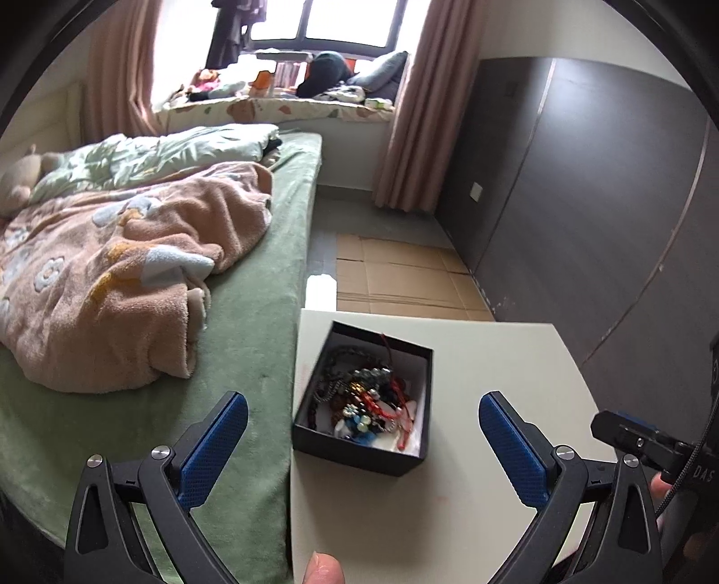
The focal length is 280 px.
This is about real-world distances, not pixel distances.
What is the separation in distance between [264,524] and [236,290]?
11.17 inches

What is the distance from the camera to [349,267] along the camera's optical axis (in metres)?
1.17

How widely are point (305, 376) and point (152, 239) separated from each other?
27.8 cm

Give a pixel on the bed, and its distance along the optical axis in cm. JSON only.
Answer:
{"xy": [252, 341], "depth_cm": 29.4}

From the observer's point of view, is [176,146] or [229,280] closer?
[229,280]

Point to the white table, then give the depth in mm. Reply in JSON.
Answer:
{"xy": [485, 359], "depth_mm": 338}

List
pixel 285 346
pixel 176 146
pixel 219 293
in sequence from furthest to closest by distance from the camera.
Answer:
pixel 176 146
pixel 219 293
pixel 285 346

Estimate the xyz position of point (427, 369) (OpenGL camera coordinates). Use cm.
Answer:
(6.1, -5.4, -25.0)

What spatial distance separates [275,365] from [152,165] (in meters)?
0.74

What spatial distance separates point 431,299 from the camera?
1117mm

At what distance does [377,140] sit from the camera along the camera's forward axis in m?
1.41

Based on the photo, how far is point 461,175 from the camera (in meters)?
1.39

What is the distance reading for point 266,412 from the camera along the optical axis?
241 millimetres

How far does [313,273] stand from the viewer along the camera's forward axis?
3.630ft

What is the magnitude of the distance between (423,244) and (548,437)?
129.4cm

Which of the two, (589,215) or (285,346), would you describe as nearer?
(285,346)

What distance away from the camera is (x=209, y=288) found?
336 millimetres

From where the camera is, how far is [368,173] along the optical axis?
1565 millimetres

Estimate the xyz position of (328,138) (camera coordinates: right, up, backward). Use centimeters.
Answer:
(-19.4, 101.5, -137.5)
